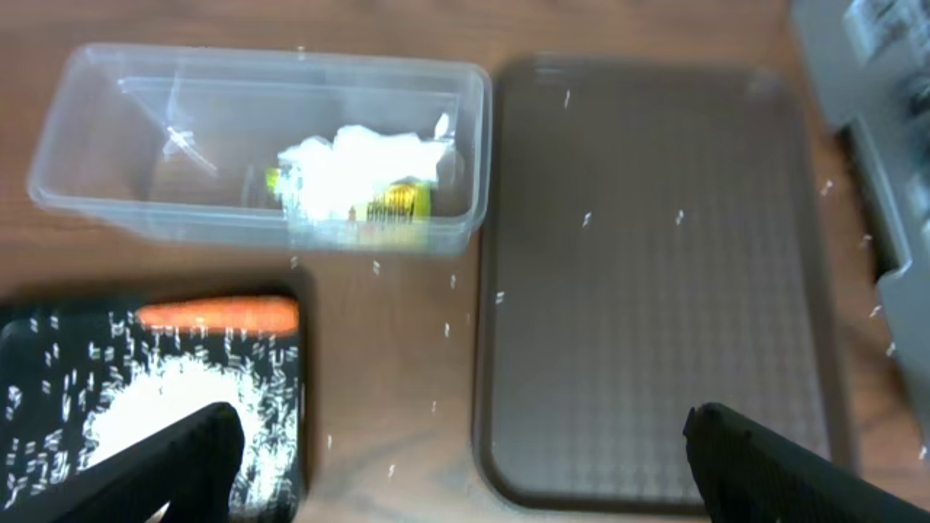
**On which side, left or right, of the fingers is the carrot?**
Left

**If the gripper moves 0.1 metres in the direction it points, is it still short of the carrot, or not?**
Yep

